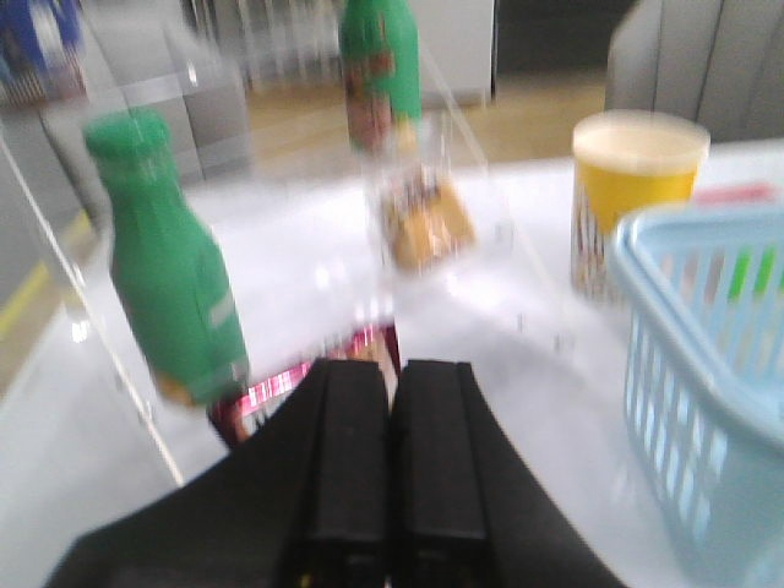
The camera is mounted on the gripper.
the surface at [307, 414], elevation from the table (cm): 33.7
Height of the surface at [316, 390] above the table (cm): 33.4
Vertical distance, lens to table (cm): 40.7
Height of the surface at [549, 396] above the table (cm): 0.0
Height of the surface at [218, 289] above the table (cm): 19.5
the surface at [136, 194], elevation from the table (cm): 26.6
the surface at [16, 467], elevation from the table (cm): 0.0
